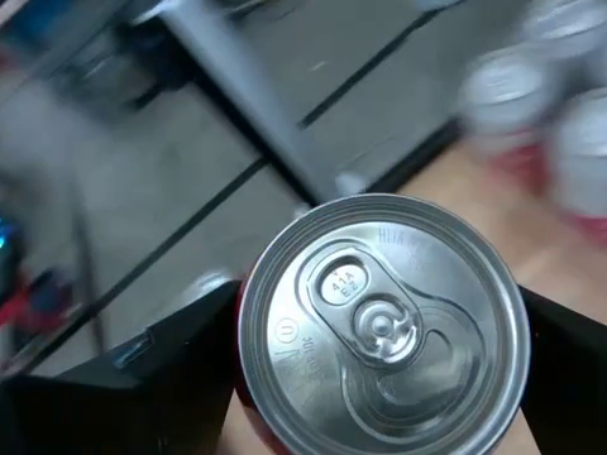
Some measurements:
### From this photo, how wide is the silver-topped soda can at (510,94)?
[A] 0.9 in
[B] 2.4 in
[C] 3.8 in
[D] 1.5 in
B

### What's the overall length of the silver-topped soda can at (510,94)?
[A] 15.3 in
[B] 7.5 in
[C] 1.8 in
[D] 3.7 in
D

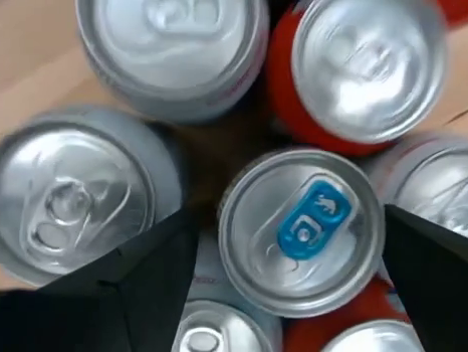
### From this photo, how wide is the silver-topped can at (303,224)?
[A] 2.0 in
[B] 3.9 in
A

